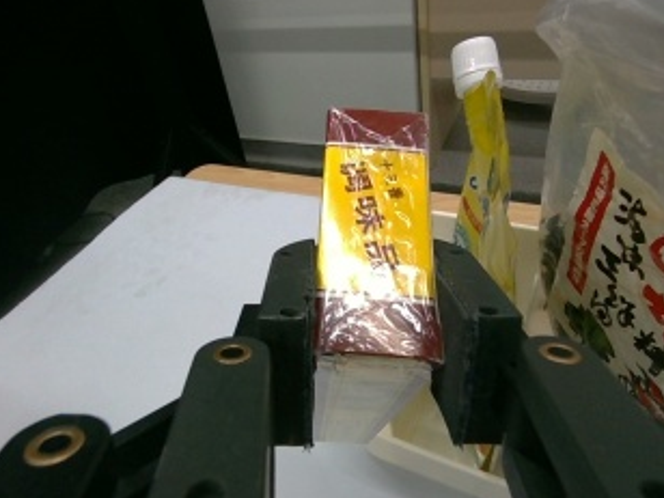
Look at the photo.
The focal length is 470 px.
3D distance between the white cap at (477, 61) and pixel (289, 104) (centimetres): 147.9
pixel (274, 223) vs the white cap at (477, 61) nearer: white cap at (477, 61)
deeper of pixel (277, 37) and pixel (57, 333): pixel (277, 37)
pixel (182, 225) depth from viewpoint (centimetres): 51.5
pixel (289, 104) distance from lens (centimetres): 160.3
proximity winner pixel (524, 244) vs pixel (218, 326): pixel (524, 244)
Euclidean pixel (277, 37)–pixel (57, 333) (centimetres): 128.3
